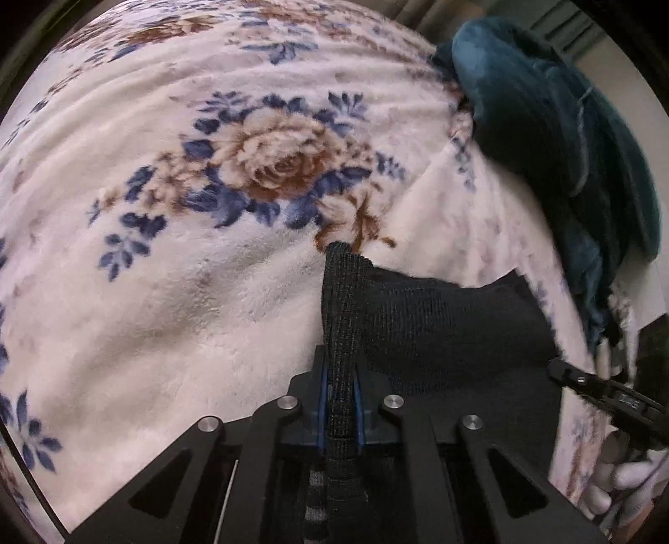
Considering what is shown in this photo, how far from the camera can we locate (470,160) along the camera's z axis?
28.4 cm

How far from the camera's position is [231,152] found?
0.503 ft

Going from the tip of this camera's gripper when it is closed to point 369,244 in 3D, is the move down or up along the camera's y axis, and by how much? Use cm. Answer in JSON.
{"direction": "up", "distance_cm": 6.3}

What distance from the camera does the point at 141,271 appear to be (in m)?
0.108

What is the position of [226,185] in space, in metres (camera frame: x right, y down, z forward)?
(-0.072, -0.064, 0.145)

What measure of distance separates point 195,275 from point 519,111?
1.457 ft

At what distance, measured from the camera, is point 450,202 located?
23.0 cm

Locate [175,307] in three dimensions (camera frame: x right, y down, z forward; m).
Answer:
(-0.084, 0.012, 0.112)

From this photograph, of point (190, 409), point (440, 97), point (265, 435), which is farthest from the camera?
point (440, 97)

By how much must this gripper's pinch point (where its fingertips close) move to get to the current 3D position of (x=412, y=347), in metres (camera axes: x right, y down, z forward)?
(0.043, 0.001, 0.008)

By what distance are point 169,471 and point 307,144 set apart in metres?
0.214

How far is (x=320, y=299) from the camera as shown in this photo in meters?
0.147

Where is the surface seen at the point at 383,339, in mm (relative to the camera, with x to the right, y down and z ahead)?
(25, 30, 137)

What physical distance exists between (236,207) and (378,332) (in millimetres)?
112

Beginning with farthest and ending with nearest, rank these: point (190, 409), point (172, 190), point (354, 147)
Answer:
point (354, 147) > point (172, 190) > point (190, 409)

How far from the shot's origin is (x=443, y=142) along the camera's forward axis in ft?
0.872

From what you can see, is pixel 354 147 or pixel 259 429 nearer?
pixel 259 429

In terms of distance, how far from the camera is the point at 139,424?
0.274ft

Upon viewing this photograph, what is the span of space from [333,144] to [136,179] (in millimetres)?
156

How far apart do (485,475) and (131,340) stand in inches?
6.00

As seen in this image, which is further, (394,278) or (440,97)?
(440,97)

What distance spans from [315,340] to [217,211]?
96 millimetres

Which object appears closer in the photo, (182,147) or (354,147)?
(182,147)

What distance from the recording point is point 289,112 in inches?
7.35

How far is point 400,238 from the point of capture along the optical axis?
7.35 inches

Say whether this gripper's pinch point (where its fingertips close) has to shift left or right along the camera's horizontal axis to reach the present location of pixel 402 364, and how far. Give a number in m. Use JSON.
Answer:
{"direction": "right", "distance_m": 0.037}

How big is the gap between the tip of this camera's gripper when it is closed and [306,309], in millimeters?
29
